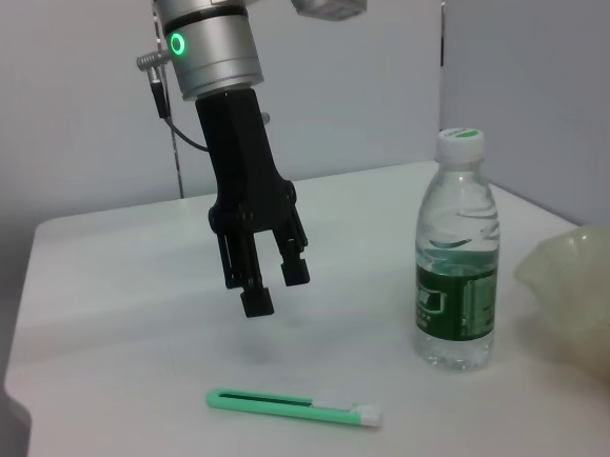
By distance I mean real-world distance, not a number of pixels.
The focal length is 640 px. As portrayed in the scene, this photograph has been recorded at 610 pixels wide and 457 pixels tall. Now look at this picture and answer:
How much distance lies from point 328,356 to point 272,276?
16.2 centimetres

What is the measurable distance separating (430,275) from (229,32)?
0.722 ft

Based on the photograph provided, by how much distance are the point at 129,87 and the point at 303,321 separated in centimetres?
46.0

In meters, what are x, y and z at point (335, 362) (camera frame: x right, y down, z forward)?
(0.024, 0.107, 0.511)

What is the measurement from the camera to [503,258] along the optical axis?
0.67m

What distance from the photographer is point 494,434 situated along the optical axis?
1.392ft

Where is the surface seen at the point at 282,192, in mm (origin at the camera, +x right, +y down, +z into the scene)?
(-15, -25, 444)

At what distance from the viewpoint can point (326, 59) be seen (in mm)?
915

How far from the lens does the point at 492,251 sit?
1.492ft

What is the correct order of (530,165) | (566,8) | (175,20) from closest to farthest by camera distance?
(175,20)
(566,8)
(530,165)

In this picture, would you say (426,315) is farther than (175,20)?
Yes

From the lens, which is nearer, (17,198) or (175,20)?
(175,20)

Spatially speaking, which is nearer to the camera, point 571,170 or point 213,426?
point 213,426

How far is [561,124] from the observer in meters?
0.74

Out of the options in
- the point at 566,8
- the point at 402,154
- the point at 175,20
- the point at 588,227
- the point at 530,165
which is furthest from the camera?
the point at 402,154

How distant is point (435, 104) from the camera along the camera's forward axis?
3.241 ft

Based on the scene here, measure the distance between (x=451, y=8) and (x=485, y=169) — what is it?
0.23 metres

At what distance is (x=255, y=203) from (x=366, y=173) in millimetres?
569

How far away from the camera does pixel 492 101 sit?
33.81 inches

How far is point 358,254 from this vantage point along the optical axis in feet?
2.31

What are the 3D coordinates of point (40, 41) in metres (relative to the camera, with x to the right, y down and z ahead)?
(-0.332, -0.235, 0.809)

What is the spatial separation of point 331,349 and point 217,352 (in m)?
0.10

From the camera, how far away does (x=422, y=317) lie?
0.49 m
